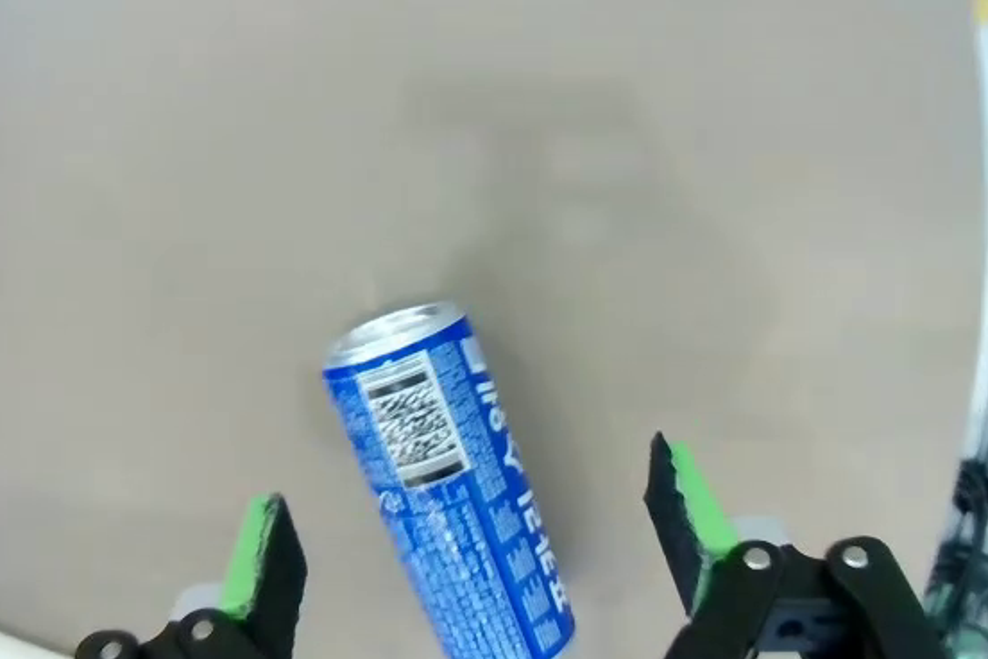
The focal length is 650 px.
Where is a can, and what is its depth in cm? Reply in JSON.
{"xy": [410, 385], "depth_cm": 19.1}
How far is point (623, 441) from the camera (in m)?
0.233
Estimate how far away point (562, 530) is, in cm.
24.2
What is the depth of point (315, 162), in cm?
23.0
